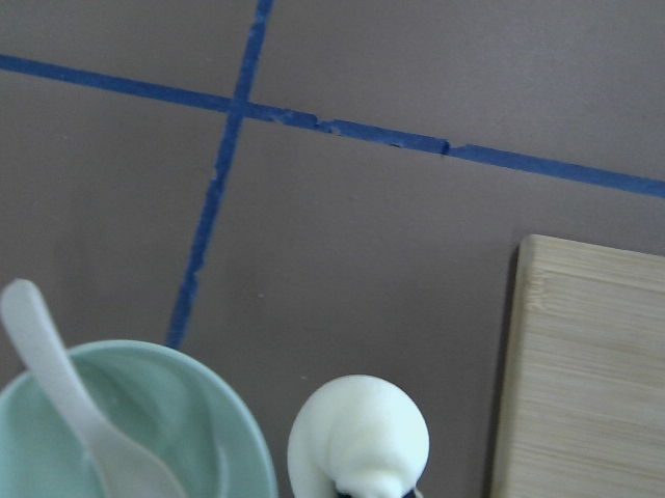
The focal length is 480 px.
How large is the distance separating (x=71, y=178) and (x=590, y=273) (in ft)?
0.983

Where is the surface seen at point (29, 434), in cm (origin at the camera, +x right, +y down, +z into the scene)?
(-14.6, 9.0, 22.9)

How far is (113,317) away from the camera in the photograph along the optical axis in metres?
0.269

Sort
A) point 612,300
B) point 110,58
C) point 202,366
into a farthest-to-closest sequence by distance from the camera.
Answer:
point 110,58, point 612,300, point 202,366

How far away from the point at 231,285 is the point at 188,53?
0.150 metres

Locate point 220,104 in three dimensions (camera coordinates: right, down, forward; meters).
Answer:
(-0.069, -0.087, 0.293)

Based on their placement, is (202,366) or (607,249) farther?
(607,249)

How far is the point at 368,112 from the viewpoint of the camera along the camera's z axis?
0.950 feet

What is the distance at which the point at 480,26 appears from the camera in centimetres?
29.9

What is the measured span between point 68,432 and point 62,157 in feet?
0.519

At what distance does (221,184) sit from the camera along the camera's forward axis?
11.15 inches

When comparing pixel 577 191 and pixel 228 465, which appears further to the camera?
pixel 577 191

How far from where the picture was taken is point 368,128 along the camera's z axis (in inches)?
11.32

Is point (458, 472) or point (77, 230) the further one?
point (77, 230)

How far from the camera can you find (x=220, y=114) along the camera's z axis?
292 mm

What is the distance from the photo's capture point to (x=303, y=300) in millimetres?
269

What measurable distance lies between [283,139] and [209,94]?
0.179ft

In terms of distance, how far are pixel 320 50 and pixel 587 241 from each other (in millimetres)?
194

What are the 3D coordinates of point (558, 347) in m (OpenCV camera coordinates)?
(0.115, 0.051, 0.247)

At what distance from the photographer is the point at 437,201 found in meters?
0.278

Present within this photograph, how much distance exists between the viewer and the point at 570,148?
281 millimetres

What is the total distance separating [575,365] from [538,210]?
0.087 metres

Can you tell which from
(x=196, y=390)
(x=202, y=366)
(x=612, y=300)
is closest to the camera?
(x=202, y=366)
